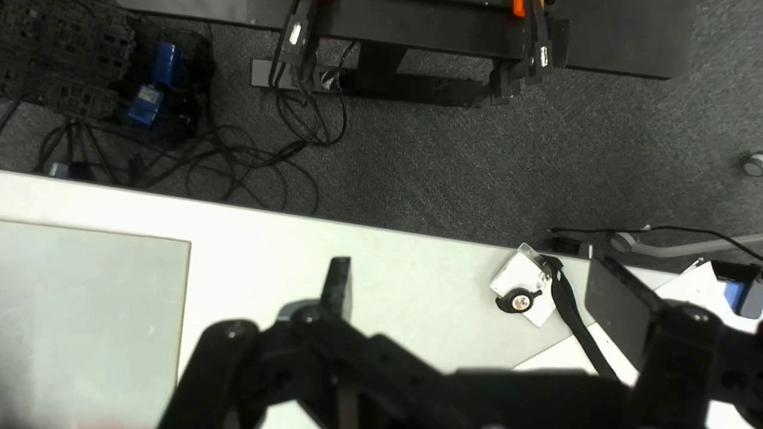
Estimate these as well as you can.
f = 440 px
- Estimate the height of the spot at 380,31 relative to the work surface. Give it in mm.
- 16 mm.
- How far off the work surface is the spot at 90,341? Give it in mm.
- 20 mm.
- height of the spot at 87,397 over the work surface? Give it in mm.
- 26 mm.
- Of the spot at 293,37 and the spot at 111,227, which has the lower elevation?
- The spot at 111,227.
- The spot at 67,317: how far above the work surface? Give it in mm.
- 19 mm.
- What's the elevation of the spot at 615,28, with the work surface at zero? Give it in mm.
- 0 mm.
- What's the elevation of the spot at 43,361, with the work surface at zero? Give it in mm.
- 26 mm.
